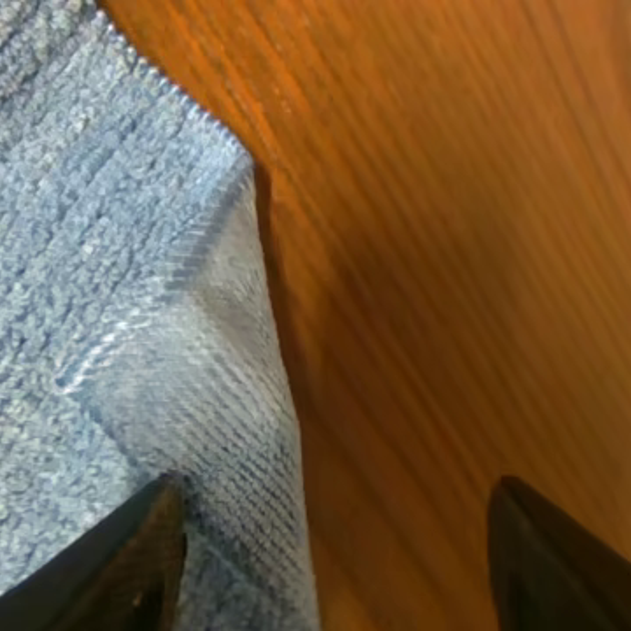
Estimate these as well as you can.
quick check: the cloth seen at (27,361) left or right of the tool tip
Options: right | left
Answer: left
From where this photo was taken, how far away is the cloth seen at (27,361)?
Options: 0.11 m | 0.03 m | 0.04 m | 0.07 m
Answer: 0.11 m
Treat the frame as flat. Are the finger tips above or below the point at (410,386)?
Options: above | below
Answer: below
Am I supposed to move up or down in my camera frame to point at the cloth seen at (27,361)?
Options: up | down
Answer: up
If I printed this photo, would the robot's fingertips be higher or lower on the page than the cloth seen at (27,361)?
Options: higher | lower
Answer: lower
